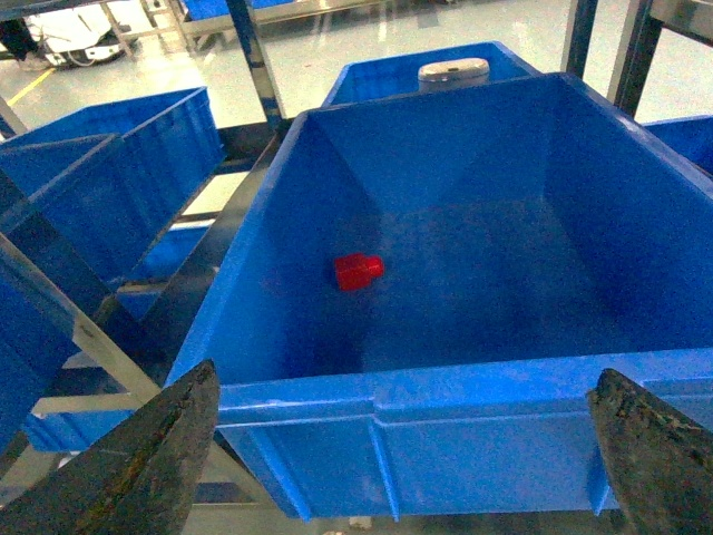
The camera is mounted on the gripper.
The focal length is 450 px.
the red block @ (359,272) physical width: 0.061 metres.
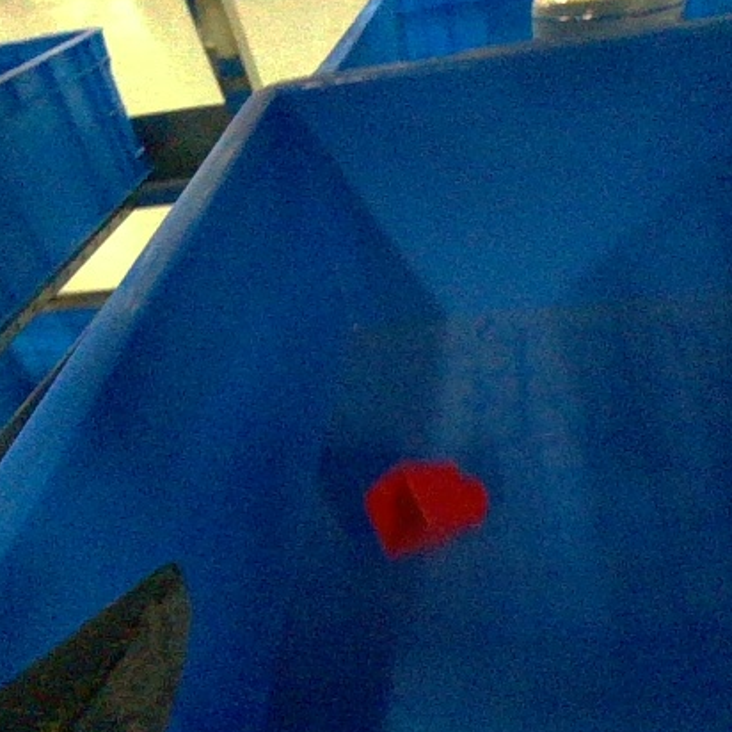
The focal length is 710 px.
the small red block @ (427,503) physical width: 0.061 metres.
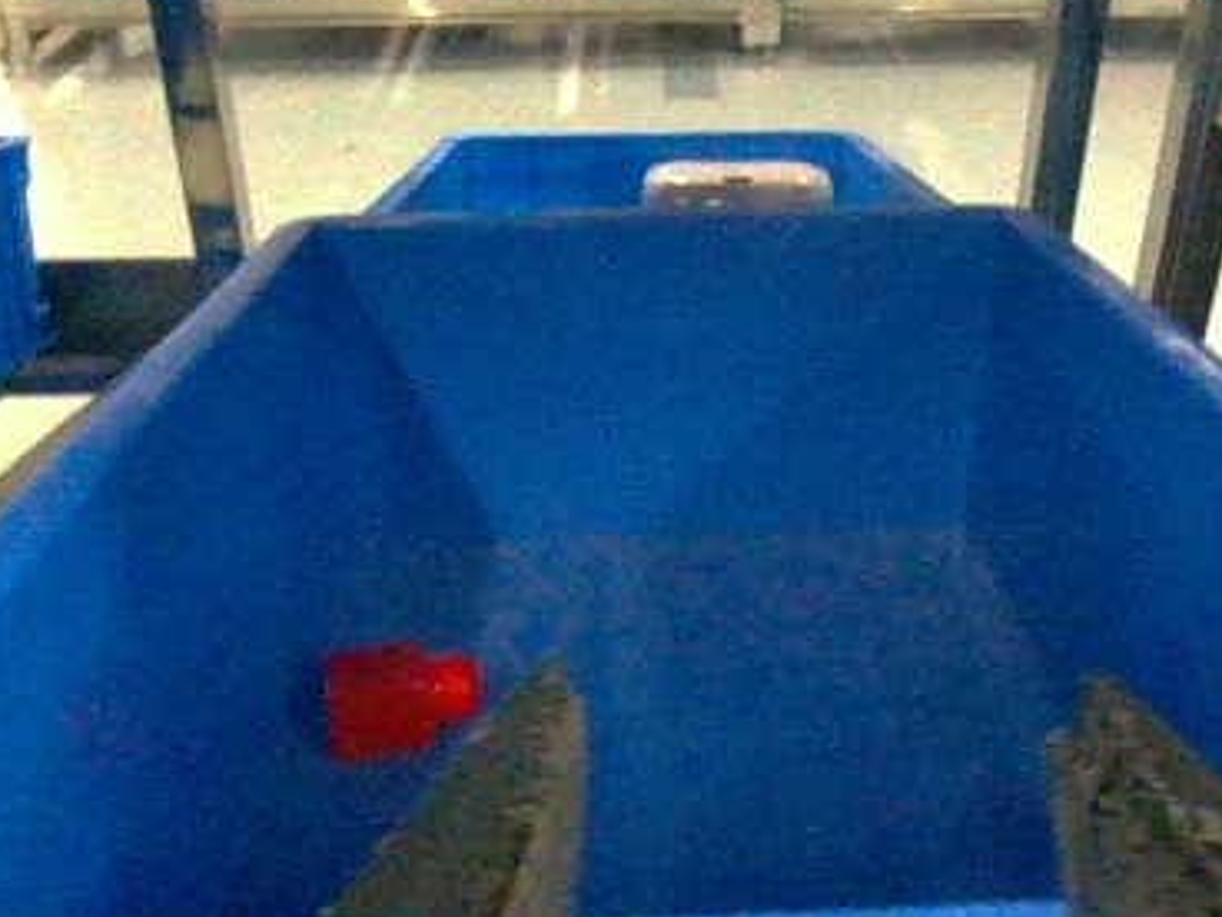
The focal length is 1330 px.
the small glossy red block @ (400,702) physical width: 0.044 metres.
